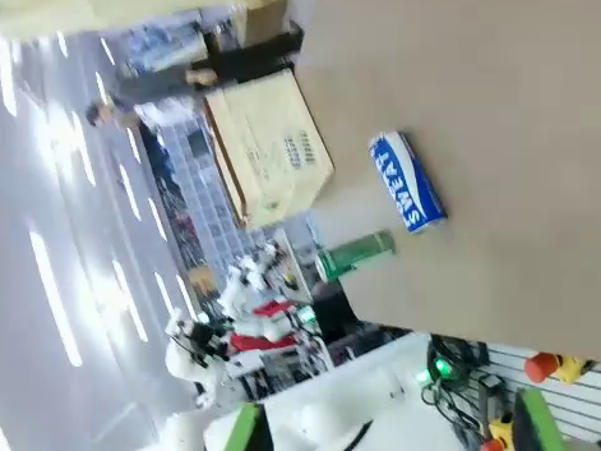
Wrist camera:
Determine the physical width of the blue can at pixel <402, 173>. 0.049 meters
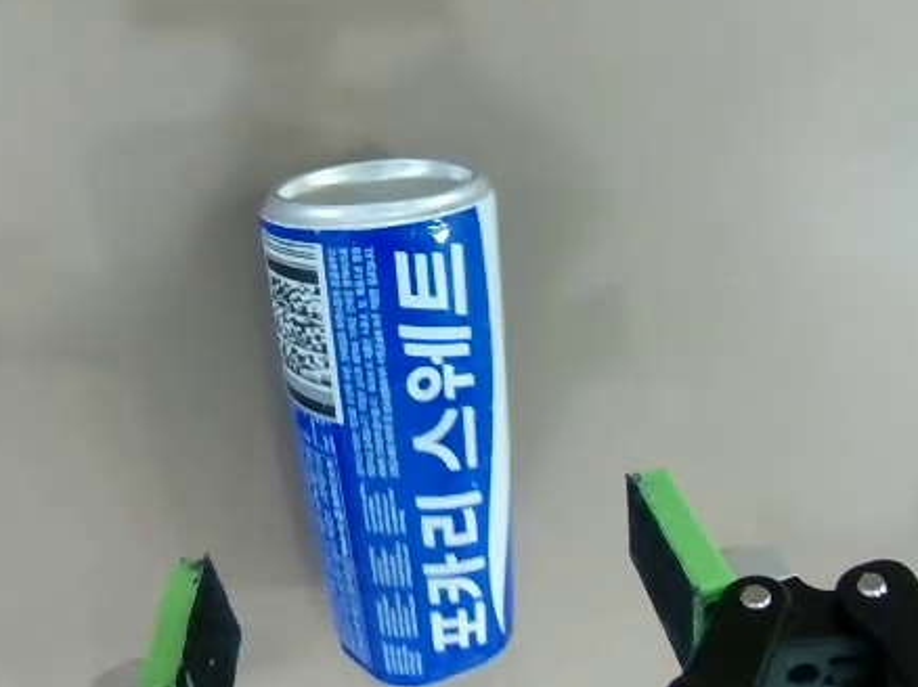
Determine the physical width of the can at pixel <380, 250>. 0.048 meters
